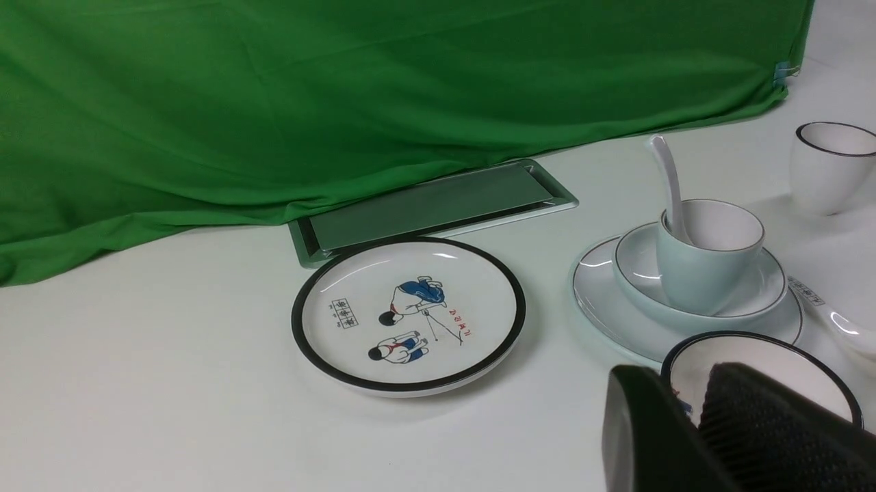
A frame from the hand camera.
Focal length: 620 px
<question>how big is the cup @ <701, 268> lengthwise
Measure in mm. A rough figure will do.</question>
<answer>approximately 91 millimetres</answer>
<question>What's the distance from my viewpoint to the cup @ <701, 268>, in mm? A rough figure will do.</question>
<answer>approximately 450 millimetres</answer>
